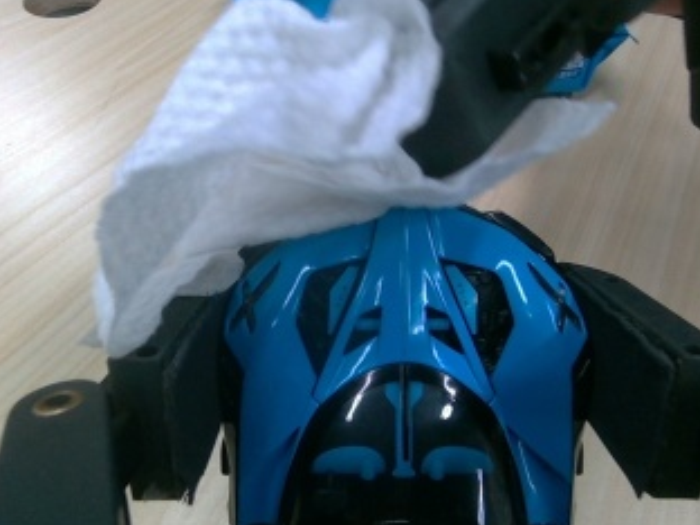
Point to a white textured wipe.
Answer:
[288, 131]

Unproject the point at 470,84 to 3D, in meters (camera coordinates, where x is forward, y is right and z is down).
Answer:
(0.081, 0.020, -0.030)

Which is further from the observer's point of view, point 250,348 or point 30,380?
point 30,380

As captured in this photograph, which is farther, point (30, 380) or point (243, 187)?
point (30, 380)

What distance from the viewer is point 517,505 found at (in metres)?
0.071

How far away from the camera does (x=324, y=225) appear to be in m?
0.080

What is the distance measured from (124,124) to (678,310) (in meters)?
0.289

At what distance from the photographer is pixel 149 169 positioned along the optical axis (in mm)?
64

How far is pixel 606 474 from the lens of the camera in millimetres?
172

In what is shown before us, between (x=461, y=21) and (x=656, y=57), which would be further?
(x=656, y=57)

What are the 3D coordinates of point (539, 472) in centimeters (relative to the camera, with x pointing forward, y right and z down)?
(7.4, 2.9, 3.2)

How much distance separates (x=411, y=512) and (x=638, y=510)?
0.141 metres

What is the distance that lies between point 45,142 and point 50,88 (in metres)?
0.047

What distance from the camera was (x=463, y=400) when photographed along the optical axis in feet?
0.234

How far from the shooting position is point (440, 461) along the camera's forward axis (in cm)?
7.0

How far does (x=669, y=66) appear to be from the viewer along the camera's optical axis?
1.087ft

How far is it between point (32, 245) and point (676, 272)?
11.59 inches

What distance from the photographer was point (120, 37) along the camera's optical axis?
309 millimetres
